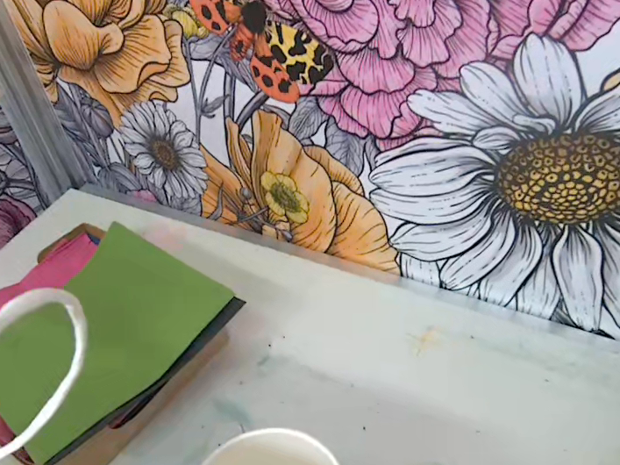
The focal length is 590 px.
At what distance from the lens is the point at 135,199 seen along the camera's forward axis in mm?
809

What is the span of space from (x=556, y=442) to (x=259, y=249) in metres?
0.358

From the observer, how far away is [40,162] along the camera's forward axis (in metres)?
0.813

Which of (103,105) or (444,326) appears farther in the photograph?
(103,105)

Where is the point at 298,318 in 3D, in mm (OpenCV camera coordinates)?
(-12, 83, 576)

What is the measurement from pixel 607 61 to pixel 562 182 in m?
0.092

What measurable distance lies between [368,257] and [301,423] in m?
0.212

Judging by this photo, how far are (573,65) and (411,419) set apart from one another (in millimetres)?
272

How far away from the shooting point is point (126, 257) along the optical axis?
0.583m

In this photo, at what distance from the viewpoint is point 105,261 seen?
23.25 inches

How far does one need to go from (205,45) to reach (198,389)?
308 mm

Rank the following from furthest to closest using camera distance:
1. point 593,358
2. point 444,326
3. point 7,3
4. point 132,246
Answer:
point 7,3 → point 132,246 → point 444,326 → point 593,358

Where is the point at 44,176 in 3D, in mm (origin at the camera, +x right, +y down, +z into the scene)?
(-363, -64, 824)

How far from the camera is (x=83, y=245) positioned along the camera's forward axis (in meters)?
0.636

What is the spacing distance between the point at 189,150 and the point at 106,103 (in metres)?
0.121

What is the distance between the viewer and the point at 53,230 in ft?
2.431

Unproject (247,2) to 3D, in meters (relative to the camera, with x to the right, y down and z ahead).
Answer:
(-0.054, -0.179, 0.544)

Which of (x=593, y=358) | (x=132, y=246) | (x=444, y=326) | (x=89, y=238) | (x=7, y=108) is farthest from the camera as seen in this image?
(x=7, y=108)

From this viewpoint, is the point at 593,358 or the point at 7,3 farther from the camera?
the point at 7,3

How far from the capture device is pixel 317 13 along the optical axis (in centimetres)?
51.4

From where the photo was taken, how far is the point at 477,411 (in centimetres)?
47.2

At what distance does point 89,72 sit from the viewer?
0.712m

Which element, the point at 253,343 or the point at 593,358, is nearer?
the point at 593,358
